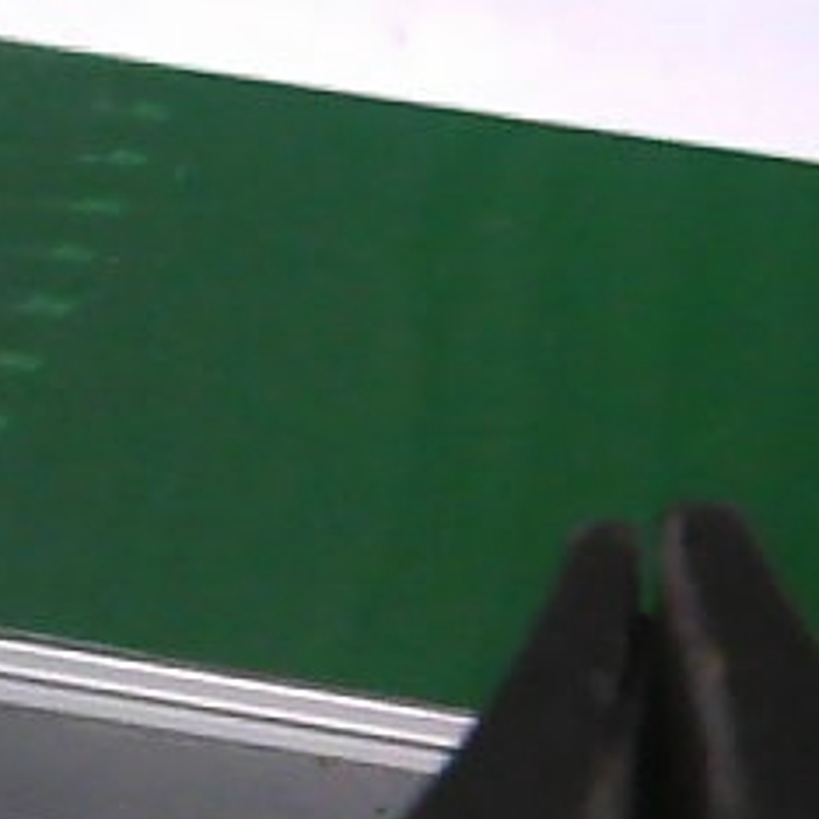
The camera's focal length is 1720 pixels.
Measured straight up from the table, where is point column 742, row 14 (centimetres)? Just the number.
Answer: 0.0
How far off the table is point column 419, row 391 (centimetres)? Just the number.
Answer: 6.8
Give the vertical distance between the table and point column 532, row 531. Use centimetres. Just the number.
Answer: 6.8
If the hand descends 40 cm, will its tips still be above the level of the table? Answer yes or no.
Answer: No
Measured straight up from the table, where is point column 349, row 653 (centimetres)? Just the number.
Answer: 6.8
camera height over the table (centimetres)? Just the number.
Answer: 33.9
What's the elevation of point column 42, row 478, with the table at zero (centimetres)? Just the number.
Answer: 6.9
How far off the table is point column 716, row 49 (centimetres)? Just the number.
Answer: 0.0
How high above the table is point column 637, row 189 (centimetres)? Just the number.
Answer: 6.9
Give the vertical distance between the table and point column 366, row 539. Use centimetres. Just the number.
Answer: 6.8
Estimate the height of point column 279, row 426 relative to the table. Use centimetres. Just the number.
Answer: 6.8
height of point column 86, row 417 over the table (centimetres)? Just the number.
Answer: 6.9
